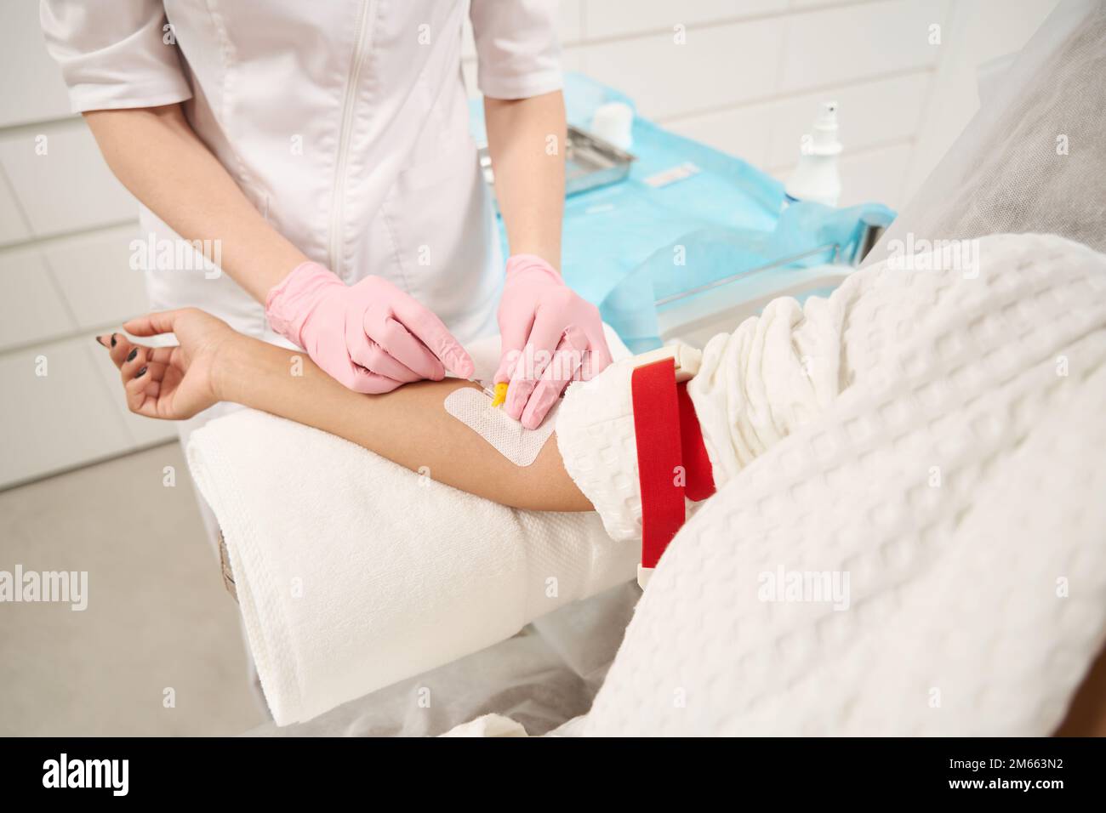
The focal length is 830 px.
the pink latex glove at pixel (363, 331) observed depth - 671 millimetres
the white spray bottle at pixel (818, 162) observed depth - 1059 millimetres
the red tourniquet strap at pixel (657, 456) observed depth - 569 millimetres
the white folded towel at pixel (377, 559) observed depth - 587 millimetres
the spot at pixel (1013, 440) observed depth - 461 millimetres
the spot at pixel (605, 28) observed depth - 1513 millimetres
